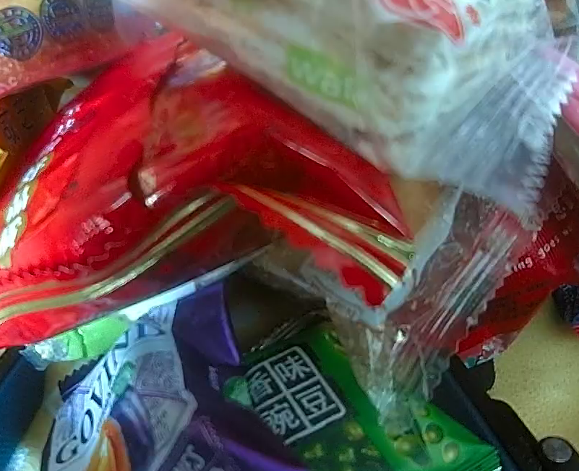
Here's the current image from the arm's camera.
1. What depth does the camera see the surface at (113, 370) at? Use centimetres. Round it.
around 8 centimetres
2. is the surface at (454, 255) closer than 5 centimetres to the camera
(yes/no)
no
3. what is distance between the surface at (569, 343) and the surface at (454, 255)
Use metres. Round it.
around 0.07 metres
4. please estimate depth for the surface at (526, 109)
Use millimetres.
around 57 millimetres
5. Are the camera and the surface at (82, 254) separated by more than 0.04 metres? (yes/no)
yes
